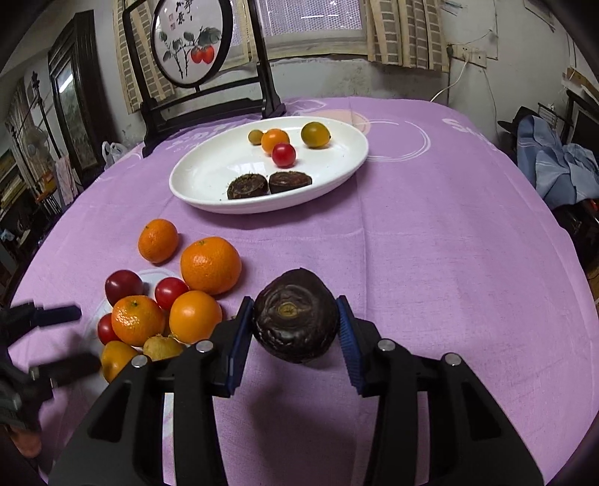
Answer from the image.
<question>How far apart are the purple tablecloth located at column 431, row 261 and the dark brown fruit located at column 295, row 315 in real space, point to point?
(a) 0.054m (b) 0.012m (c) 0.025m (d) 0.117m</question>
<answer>d</answer>
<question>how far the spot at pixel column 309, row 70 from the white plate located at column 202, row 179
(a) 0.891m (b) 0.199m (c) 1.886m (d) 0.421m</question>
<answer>a</answer>
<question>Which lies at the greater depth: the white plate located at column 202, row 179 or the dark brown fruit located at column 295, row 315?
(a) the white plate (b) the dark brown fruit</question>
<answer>a</answer>
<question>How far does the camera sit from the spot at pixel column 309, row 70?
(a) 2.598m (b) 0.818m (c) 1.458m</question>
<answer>b</answer>
